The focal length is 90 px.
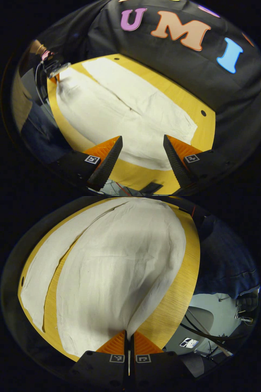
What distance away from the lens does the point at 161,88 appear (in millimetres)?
502

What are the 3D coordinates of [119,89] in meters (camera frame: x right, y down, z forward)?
(-0.059, -0.046, 0.441)

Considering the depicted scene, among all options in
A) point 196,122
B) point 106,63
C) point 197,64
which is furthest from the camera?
point 106,63

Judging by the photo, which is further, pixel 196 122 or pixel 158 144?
pixel 196 122

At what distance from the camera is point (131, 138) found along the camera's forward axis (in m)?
0.275

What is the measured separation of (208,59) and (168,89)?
38.4cm

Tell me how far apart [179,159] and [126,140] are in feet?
0.767

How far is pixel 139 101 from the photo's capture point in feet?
1.323

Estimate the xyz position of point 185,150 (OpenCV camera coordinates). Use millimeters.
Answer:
(69, 79, 79)

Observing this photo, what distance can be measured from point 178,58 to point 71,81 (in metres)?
0.718

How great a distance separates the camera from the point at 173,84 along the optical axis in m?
0.575

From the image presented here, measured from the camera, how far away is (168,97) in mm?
453

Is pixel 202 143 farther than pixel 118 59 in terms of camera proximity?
No

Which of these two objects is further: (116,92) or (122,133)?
(116,92)

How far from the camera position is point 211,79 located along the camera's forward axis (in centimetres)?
38.7

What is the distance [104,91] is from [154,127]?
11.57 inches

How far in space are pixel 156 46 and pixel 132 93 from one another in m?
0.443

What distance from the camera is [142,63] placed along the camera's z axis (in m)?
0.714

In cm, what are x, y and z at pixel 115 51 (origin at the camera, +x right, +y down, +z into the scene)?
(-17.8, -55.4, 78.7)

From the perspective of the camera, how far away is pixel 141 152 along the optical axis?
23.9 cm

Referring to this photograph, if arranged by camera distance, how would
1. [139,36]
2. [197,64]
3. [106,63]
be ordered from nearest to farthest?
[197,64] < [139,36] < [106,63]

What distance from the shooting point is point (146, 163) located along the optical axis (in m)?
0.210

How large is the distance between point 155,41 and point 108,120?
0.640 meters
